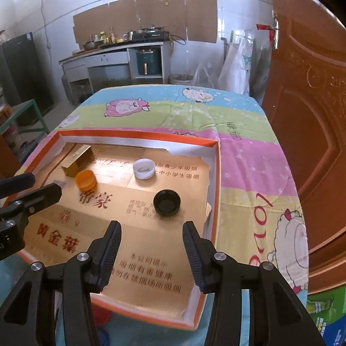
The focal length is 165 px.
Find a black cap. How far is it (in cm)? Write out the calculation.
Location: (167, 202)
Edges: (153, 203), (180, 203)
Span in the image = 180 − 153 = 27 px
Physical span ≈ 3.0 cm
Depth = focal length × physical span ÷ span in the image = 165 × 3.0 ÷ 27 = 18.3 cm
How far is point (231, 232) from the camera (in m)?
0.17
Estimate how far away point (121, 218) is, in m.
0.19
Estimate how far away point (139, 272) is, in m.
0.15
